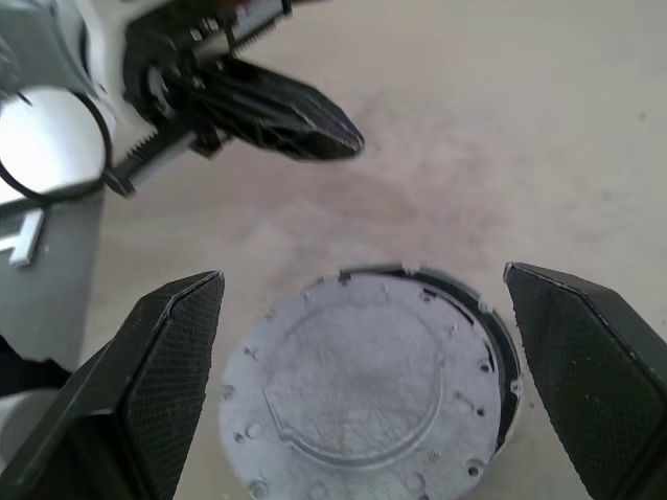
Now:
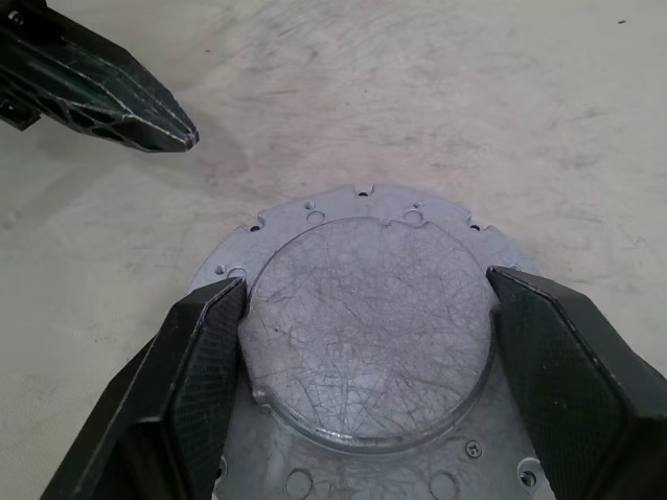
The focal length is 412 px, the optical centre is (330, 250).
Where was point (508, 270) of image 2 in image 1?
on the gripper
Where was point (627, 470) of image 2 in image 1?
on the gripper
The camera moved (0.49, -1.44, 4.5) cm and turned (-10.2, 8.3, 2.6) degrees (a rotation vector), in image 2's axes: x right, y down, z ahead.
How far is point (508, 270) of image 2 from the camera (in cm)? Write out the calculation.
Match in image 1: it moves with the camera, so can't triangulate
Depth by eye ≈ 9.6 cm
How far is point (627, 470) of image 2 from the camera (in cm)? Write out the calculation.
Match in image 1: it moves with the camera, so can't triangulate
Depth by eye ≈ 5.7 cm
